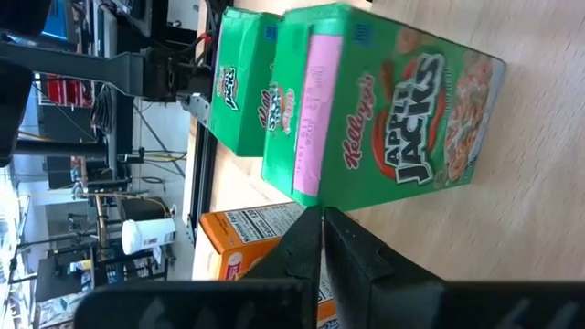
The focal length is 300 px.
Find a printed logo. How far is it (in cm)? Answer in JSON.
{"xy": [226, 88], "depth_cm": 15.6}
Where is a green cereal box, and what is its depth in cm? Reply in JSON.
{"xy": [385, 90], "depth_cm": 10.8}
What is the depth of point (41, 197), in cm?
453.4
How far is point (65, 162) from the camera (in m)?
5.095
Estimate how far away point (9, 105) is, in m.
0.177
